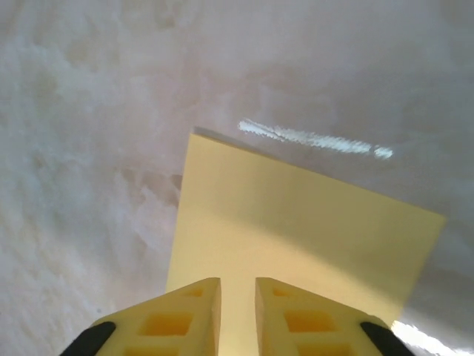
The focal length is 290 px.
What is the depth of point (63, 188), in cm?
18.8
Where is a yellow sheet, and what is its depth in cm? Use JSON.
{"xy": [259, 215], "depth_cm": 11.6}
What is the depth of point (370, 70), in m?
0.09
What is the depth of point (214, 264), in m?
0.13
